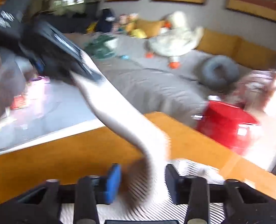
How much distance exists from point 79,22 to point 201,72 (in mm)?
1959

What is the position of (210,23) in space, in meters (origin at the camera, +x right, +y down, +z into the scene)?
(0.708, -0.884, 1.613)

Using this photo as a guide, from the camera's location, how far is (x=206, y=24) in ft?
5.391

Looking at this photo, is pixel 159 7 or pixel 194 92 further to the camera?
pixel 159 7

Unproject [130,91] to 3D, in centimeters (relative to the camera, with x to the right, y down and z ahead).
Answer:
(-5.3, -14.3, 129.6)

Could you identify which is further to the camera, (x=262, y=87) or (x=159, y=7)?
(x=159, y=7)

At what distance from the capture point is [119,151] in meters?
0.355

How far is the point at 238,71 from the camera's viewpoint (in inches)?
51.44

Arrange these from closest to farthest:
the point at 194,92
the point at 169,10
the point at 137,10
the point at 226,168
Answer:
the point at 226,168
the point at 194,92
the point at 169,10
the point at 137,10

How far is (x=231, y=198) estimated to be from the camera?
67 millimetres

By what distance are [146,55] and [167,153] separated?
1653 millimetres

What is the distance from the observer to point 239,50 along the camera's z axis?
1.434 m

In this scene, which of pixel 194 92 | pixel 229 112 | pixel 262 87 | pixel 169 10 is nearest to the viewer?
pixel 229 112

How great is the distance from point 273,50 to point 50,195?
5.902 feet

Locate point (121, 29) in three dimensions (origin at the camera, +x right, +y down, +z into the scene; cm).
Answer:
(-21.8, -107.5, 229.6)

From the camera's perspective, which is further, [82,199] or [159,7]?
[159,7]

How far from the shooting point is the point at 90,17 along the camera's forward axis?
258.5cm

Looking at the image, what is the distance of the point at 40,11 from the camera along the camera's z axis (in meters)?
2.133

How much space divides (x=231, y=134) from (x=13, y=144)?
70.0 cm

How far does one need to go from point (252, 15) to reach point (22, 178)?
75.23 inches

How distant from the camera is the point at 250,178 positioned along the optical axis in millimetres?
332

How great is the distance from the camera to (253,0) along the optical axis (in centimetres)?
127.0

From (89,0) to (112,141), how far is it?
115.62 inches
